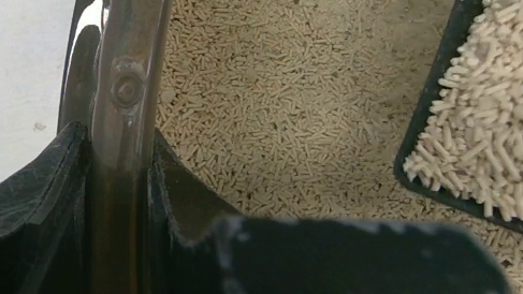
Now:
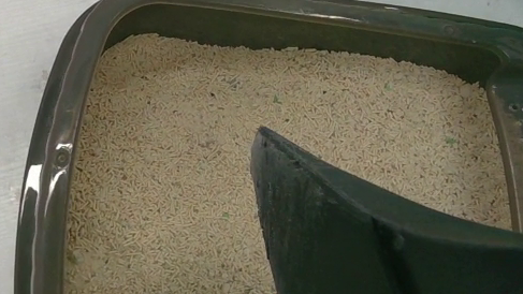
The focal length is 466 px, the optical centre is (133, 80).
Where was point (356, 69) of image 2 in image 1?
out of view
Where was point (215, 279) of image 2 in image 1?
hidden
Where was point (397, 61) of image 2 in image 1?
out of view
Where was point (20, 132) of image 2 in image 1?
hidden
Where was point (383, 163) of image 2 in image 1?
out of view
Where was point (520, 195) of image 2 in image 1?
out of view
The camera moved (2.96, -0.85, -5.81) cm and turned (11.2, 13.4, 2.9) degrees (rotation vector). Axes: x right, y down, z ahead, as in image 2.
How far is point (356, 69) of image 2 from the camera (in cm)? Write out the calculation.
Same point in image 1: out of view, so can't triangulate
Depth by eye ≈ 35.4 cm
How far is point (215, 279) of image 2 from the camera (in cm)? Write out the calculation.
Same point in image 1: hidden, so can't triangulate
Depth by eye ≈ 31.5 cm
